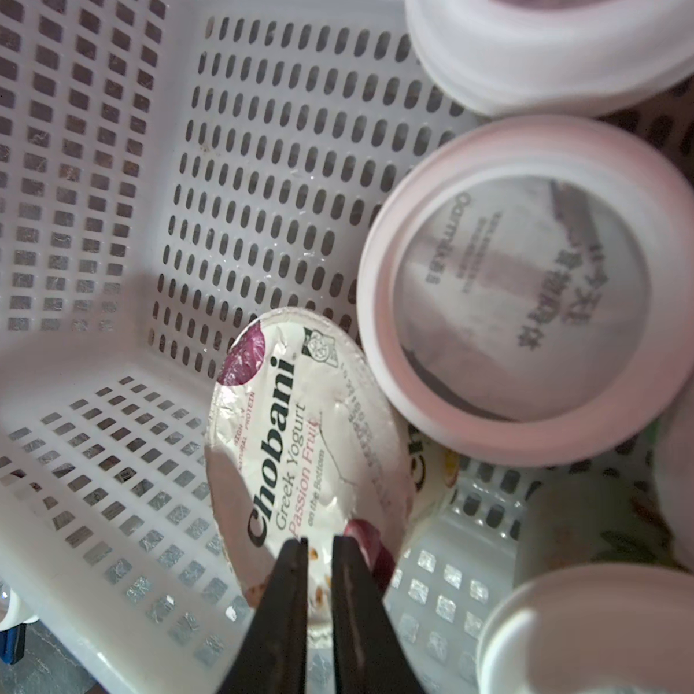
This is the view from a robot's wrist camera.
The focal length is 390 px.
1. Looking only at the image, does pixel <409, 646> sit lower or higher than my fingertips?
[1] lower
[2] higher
1
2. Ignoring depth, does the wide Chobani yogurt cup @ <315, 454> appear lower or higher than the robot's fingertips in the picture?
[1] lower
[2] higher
2
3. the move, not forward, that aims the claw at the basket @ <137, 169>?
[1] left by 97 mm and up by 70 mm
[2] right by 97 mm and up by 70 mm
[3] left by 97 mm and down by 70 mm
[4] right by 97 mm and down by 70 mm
1
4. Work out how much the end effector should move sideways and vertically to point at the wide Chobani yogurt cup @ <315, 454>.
Left by 0 mm and up by 6 mm.
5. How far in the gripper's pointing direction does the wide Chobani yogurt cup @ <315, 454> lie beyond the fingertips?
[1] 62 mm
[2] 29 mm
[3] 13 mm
2
